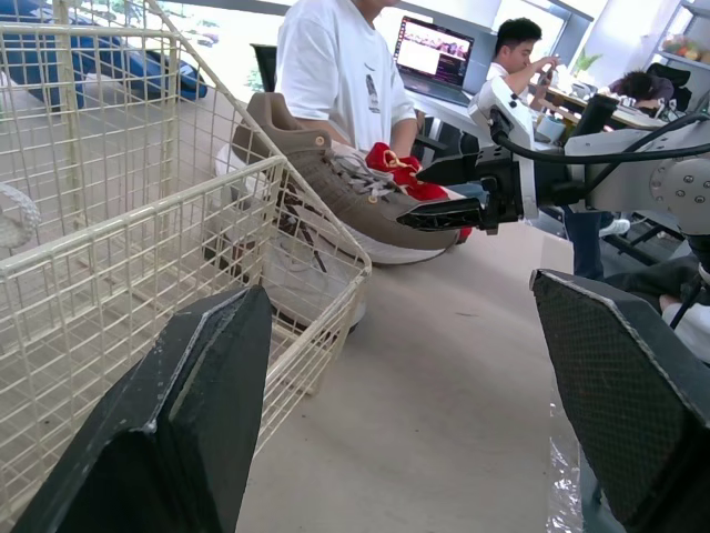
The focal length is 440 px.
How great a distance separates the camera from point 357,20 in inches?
40.82

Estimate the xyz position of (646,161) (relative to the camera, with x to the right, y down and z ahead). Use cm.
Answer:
(19.7, -6.9, 30.3)

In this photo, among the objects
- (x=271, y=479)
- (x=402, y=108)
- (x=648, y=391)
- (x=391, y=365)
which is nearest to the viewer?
(x=648, y=391)

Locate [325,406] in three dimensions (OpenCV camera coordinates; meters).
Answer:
(-0.022, 0.094, 0.287)

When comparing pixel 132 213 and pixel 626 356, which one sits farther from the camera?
pixel 132 213

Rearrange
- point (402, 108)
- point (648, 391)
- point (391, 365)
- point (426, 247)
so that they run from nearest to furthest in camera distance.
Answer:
point (648, 391) → point (391, 365) → point (426, 247) → point (402, 108)

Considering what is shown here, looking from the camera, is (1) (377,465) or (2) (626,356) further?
(1) (377,465)

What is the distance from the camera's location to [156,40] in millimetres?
253

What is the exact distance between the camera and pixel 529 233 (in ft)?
2.116

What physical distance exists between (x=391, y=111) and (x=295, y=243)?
3.316 feet

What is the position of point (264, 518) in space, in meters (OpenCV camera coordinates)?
(-0.048, 0.128, 0.219)

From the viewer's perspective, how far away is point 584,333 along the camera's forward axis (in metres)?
0.079

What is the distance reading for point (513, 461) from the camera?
293 millimetres

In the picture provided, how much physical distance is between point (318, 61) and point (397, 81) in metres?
0.424

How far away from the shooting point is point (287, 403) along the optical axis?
0.919 ft

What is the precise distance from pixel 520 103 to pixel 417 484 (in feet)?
0.894

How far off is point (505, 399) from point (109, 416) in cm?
32.9

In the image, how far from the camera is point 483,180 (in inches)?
13.43

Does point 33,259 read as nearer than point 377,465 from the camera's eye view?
Yes

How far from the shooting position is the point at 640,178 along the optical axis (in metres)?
0.311

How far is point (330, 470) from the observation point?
25.1 centimetres

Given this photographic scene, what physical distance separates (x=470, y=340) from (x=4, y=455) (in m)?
0.323
